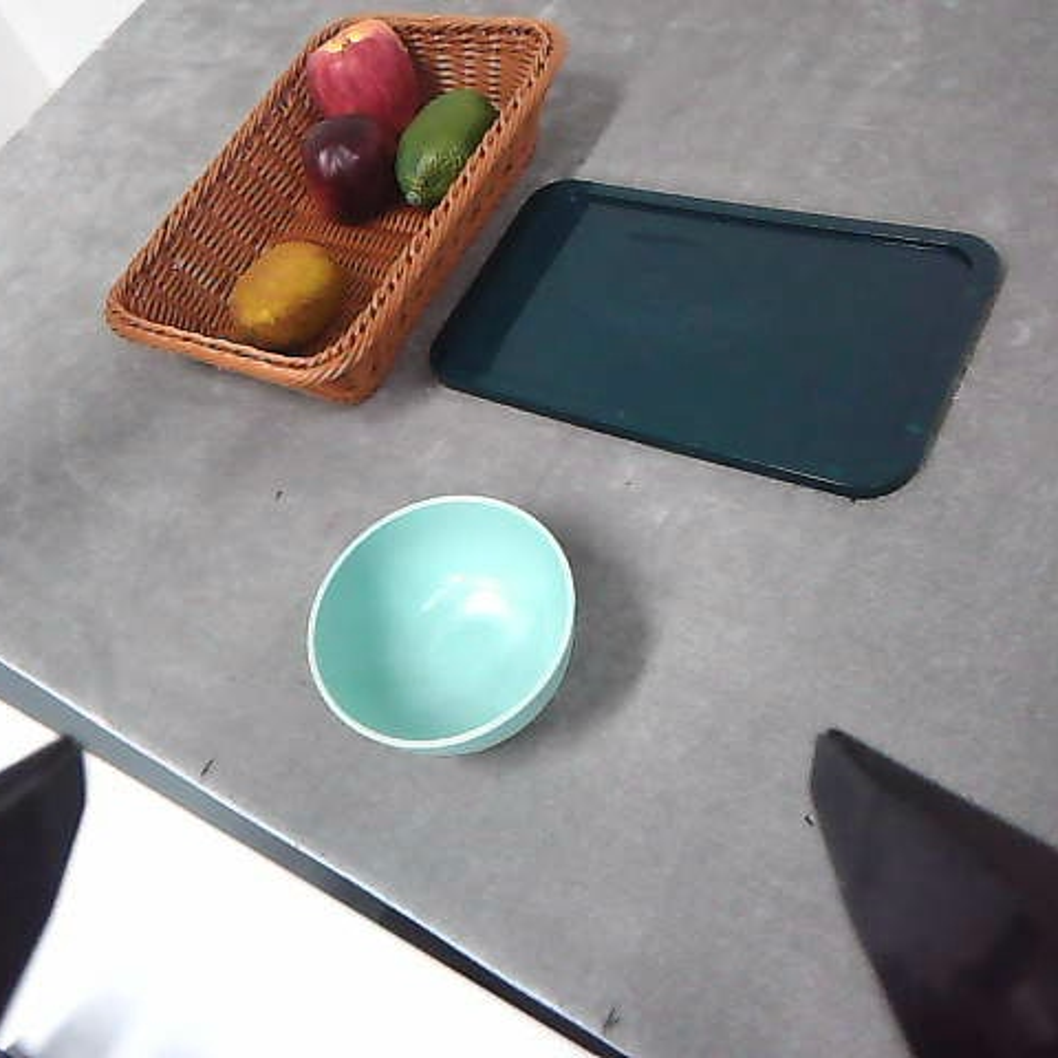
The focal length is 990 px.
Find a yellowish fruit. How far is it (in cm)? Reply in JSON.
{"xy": [287, 294], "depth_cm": 56.8}
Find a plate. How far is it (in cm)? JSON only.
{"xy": [717, 331], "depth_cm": 52.4}
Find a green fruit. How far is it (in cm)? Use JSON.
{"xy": [446, 144], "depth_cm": 58.6}
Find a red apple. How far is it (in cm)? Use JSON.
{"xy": [366, 73], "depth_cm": 62.4}
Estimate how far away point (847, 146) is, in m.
0.57
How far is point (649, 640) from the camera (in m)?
0.45
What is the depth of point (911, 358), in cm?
48.0
